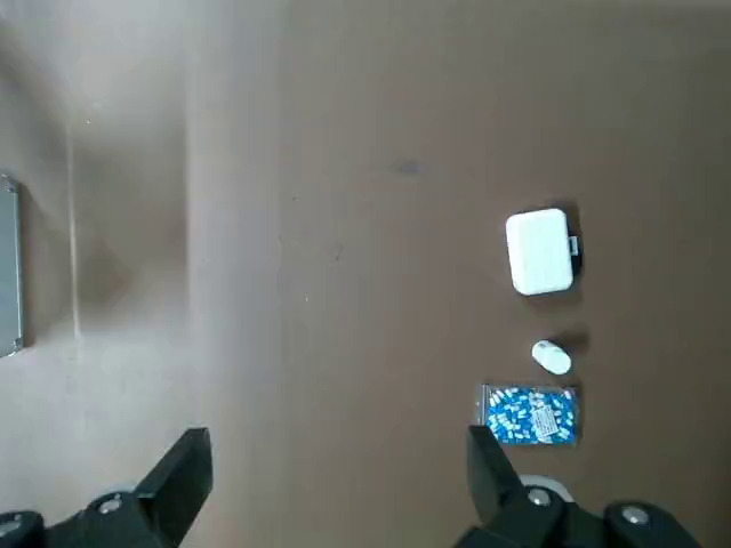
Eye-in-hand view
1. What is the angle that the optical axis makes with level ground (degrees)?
85
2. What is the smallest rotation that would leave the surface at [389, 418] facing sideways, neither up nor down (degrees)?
90
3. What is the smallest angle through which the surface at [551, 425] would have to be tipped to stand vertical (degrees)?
88
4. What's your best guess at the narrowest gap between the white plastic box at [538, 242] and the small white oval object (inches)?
3
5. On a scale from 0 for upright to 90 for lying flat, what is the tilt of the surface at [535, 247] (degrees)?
88
